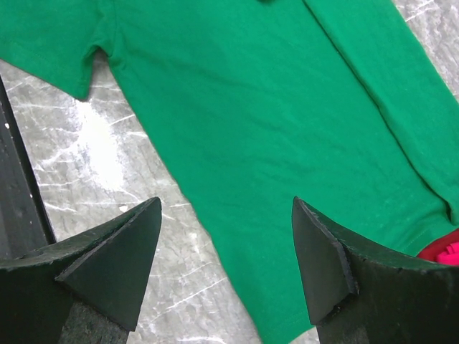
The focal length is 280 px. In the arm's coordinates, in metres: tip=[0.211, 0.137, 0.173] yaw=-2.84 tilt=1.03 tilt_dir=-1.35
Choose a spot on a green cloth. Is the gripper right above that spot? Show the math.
Green cloth: at (271, 102)
Spot straight below the gripper: (212, 209)
Error right in the picture ≈ 0.068 m
Error up in the picture ≈ 0.127 m
Picture right, in the arm's axes = (cos(yaw), sin(yaw)) = (cos(-2.84), sin(-2.84)) = (-0.955, -0.297)
Picture up, in the arm's axes = (-sin(yaw), cos(yaw)) = (0.297, -0.955)
Move = error right · picture right + error up · picture up = 0.068 · (-0.955, -0.297) + 0.127 · (0.297, -0.955) = (-0.027, -0.141) m
New position = tip + move = (0.211, 0.137) + (-0.027, -0.141) = (0.184, -0.004) m
Length of the move = √((-0.027)² + (-0.141)²) = 0.144 m
Lined up (within 0.02 m)? 0.144 ≥ 0.02, so no
